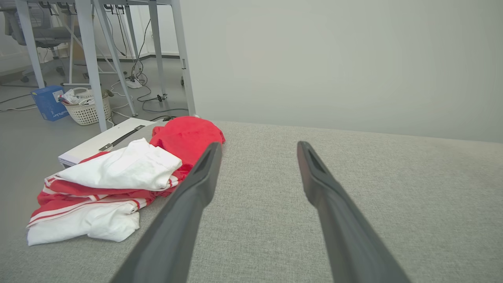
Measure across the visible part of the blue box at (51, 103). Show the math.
Real size ≈ 20.9 cm
Edges: (45, 87), (58, 119)
Size in pixels = sqrt((58 - 45)^2 + (119 - 87)^2) = 35 px
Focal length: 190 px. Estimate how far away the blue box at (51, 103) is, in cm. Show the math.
Depth = focal length * real size / size in pixels = 190 * 20.9 / 35 = 113.5 cm
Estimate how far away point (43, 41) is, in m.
1.62
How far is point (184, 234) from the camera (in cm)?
6.3
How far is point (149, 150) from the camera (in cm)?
24.6
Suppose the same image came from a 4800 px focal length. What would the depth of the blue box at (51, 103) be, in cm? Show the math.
Depth = focal length * real size / size in pixels = 4800 * 20.9 / 35 = 2866.3 cm
